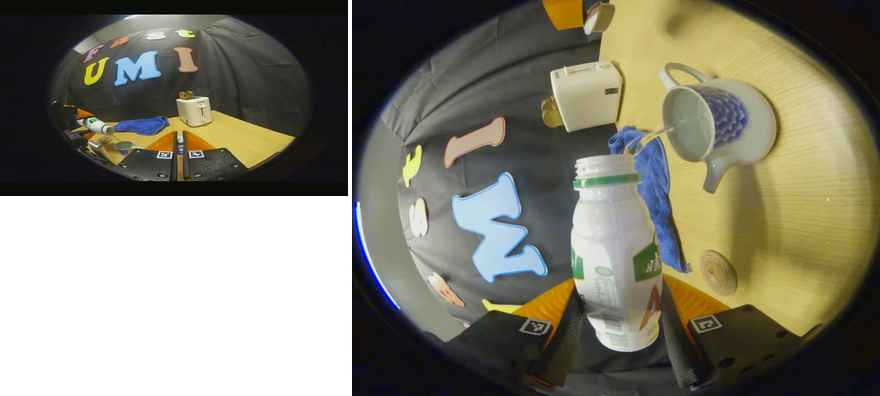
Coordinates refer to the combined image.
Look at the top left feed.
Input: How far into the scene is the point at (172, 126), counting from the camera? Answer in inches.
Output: About 17.8 in.
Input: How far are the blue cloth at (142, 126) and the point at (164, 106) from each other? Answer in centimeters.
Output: Roughly 22.0 cm.
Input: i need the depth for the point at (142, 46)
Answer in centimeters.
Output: Approximately 57.8 cm.
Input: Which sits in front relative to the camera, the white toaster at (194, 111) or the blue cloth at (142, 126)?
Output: The white toaster sits closer.
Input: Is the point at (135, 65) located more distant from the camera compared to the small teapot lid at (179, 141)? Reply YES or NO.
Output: YES
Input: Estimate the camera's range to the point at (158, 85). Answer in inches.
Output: Roughly 22.9 in from the viewpoint.
